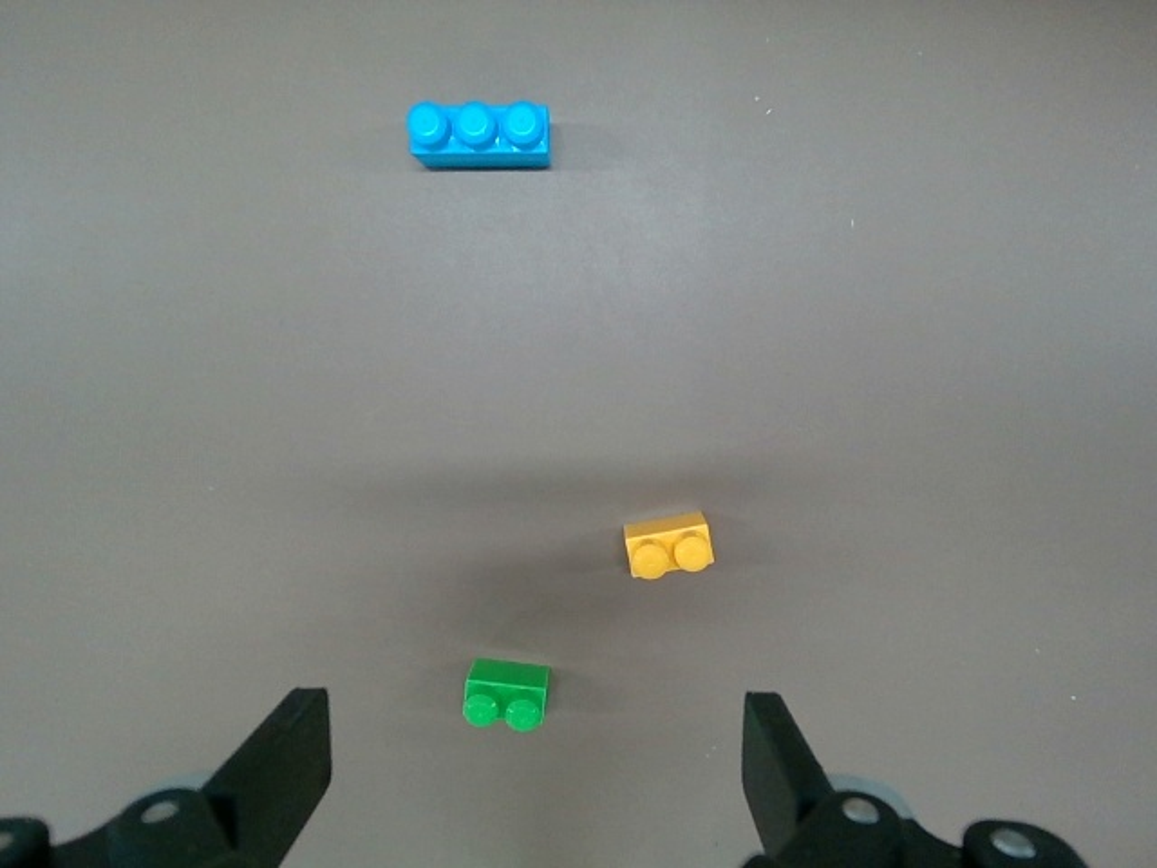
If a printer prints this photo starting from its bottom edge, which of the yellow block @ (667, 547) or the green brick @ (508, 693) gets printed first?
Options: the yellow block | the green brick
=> the green brick
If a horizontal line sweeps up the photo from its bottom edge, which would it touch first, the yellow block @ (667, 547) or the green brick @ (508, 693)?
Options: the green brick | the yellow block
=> the green brick
